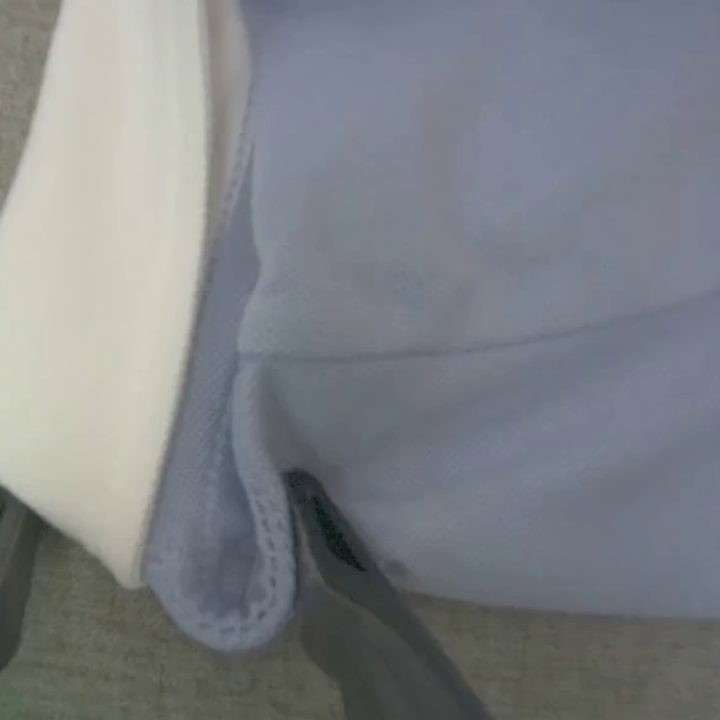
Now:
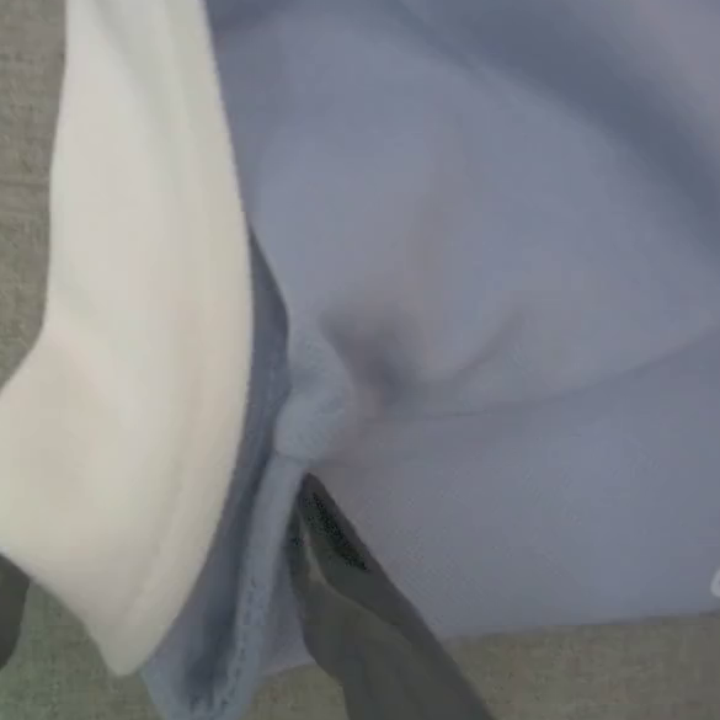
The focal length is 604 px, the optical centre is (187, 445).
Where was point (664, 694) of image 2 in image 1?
out of view
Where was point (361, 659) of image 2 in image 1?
on the gripper
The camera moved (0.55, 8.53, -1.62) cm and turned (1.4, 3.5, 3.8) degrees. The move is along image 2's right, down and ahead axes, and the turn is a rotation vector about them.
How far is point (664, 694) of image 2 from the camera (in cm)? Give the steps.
Same point in image 1: out of view, so can't triangulate
Depth by eye ≈ 13.4 cm
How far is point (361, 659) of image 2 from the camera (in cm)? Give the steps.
Same point in image 1: it moves with the camera, so can't triangulate
Depth by eye ≈ 7.4 cm
